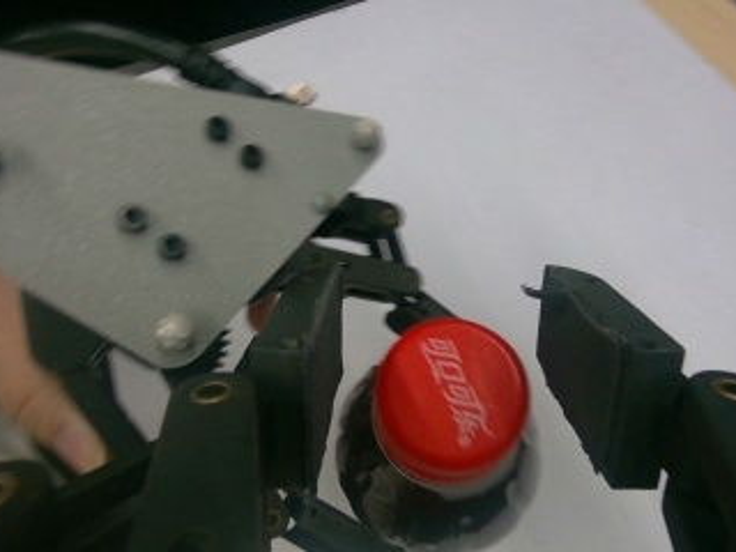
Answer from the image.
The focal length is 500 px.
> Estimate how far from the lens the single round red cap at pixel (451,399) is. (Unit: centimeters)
7.7 cm
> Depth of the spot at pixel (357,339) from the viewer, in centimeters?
31.0 cm
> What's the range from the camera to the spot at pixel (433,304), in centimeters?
16.4 cm
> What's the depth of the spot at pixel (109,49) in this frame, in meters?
0.089 m
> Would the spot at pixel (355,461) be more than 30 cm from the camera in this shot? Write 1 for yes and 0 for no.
0
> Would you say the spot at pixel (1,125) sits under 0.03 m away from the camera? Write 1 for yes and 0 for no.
0
